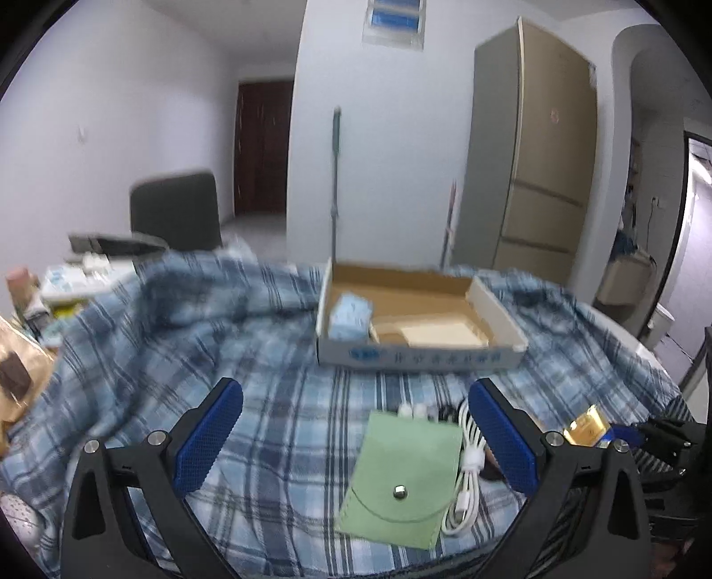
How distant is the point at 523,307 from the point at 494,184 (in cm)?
86.9

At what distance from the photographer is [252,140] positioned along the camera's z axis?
3.252m

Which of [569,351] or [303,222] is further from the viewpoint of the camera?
[303,222]

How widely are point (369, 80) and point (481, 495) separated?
1.547 meters

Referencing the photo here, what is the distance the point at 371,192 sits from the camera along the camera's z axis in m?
1.350

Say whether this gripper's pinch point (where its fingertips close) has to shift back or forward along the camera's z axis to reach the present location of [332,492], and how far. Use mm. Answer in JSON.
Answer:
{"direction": "forward", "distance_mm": 30}

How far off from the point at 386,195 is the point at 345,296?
1.176m

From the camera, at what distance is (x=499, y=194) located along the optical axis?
3.314 feet

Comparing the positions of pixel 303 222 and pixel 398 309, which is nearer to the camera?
pixel 398 309

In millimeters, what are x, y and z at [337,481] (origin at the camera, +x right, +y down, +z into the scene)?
(-14, 132, 169)

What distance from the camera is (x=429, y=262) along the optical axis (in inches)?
61.72

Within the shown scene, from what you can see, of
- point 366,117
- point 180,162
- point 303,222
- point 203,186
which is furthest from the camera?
point 180,162

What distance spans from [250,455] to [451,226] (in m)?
1.546

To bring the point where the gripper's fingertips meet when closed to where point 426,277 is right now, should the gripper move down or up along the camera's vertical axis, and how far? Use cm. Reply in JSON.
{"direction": "up", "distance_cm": 7.2}

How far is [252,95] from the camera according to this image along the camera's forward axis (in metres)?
2.911

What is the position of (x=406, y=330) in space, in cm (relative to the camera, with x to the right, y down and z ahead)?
(6.4, 3.8, 33.9)

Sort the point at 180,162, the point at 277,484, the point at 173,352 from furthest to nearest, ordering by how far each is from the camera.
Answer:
the point at 180,162 > the point at 173,352 > the point at 277,484

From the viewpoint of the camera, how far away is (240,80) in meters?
2.753

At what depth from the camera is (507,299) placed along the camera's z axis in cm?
43.8

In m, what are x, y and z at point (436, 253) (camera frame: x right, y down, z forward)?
(0.472, -0.278, 1.541)

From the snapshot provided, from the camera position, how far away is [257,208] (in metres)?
3.772

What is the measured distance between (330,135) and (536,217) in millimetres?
1049

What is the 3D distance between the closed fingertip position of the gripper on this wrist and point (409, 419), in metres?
0.087

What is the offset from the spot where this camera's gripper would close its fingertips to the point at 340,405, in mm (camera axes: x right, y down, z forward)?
(-14, 60, 105)

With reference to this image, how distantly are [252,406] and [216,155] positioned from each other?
11.938 feet

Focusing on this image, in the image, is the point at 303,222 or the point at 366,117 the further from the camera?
the point at 303,222

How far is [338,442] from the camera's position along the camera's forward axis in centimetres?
20.0
